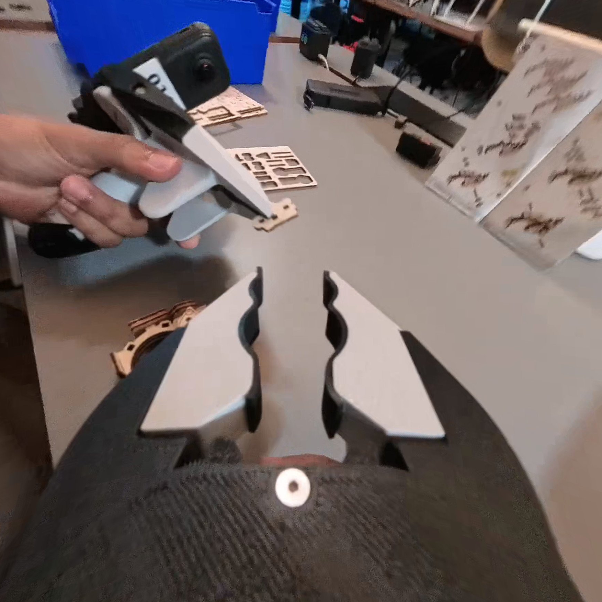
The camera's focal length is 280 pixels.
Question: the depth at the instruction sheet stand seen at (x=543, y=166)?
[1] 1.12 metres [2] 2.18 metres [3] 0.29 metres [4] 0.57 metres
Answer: 3

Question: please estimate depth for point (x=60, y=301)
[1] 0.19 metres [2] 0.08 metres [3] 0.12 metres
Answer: 1

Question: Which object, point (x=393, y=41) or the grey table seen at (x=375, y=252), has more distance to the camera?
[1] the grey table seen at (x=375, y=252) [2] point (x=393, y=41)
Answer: 2

